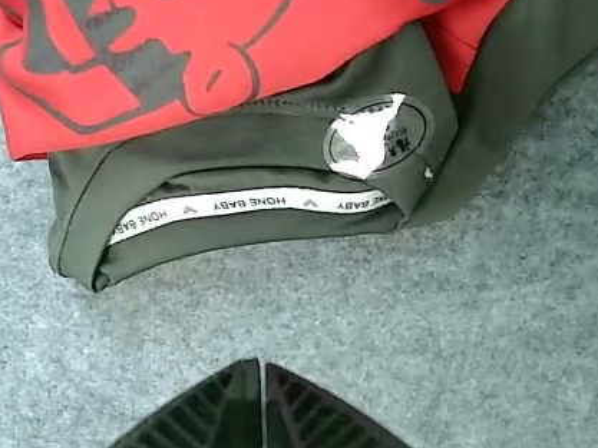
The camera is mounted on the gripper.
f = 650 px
Tell me the distance from the viewpoint to the crumpled red shirt at pixel 212,23. Answer: 7.9 inches.
The spot at pixel 207,57 is how far from the camera? Answer: 8.0 inches.
Given the spot at pixel 415,106 and the spot at pixel 548,264, return the one farther from the camera. Answer: The spot at pixel 548,264.
What distance is the spot at pixel 310,244 from the camera at? Answer: 10.2 inches.
Distance from the spot at pixel 548,264 to the crumpled red shirt at pixel 212,23? Answer: 5.9 inches.
How far away does the spot at pixel 519,50 sit from the point where this was shot? Answer: 9.0 inches.
